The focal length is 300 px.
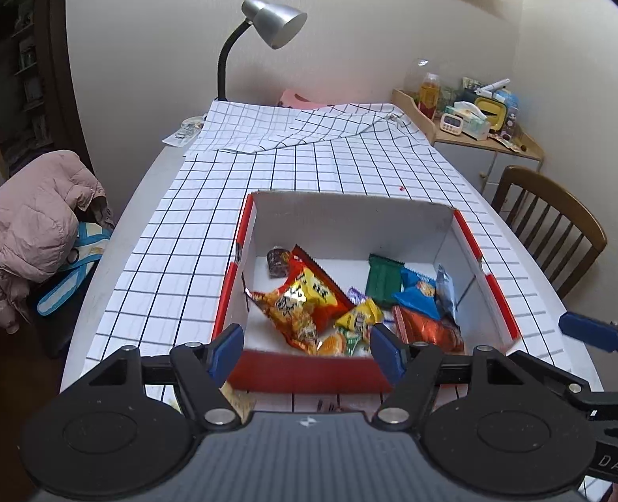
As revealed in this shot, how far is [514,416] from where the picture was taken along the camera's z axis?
1.90 inches

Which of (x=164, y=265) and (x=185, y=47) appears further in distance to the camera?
(x=185, y=47)

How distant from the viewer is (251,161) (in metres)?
0.657

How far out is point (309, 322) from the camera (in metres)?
0.301

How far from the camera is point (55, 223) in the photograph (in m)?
0.615

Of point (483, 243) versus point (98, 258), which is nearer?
point (483, 243)

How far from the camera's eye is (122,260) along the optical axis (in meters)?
0.406

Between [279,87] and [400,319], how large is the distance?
0.962m

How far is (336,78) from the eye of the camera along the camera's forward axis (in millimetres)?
959

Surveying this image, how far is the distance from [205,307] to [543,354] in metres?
0.488

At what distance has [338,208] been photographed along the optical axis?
37.7cm

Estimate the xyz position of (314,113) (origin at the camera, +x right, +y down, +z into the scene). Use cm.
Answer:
(1.7, -43.6, 86.7)

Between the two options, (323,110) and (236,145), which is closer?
(236,145)

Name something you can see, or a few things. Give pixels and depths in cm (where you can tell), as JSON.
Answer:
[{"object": "blue pack", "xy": [419, 296], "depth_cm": 34.0}, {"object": "red-yellow bag", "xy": [302, 296], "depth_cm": 29.9}, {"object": "pink jacket", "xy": [38, 217]}, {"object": "orange-red pack", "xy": [429, 329], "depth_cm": 29.2}, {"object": "snack wrapper", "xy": [239, 402]}, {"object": "red-and-white cardboard box", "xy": [310, 377], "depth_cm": 24.1}]

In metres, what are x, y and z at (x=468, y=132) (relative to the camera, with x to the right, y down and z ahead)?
(0.561, -0.422, 0.872)

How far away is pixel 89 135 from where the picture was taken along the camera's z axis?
89.8 cm

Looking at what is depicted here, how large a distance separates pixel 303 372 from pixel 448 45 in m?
1.251

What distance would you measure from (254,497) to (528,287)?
54.7 centimetres
